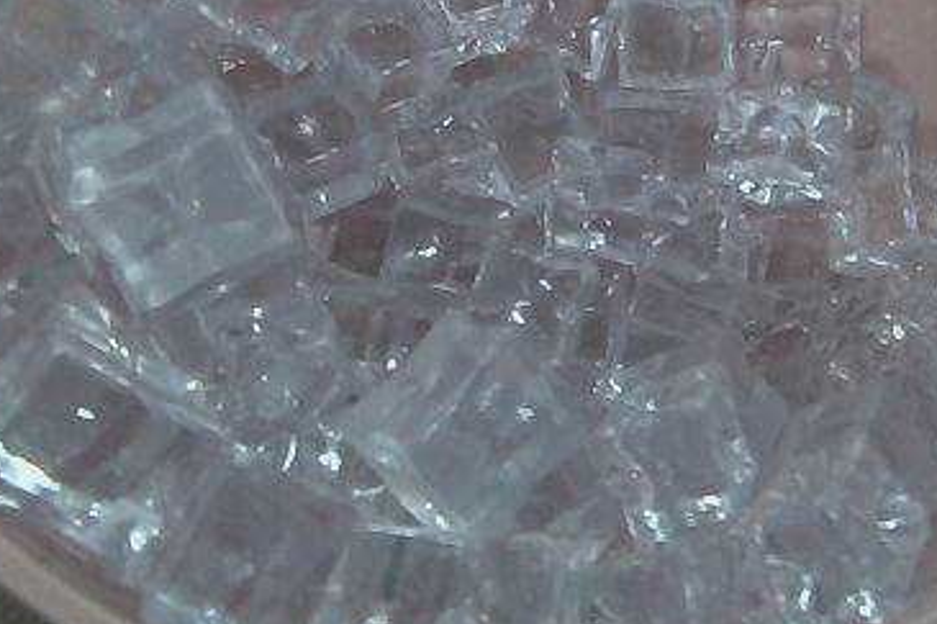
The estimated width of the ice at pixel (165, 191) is 2.8 centimetres.
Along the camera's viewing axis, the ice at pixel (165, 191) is 17.1 centimetres out.
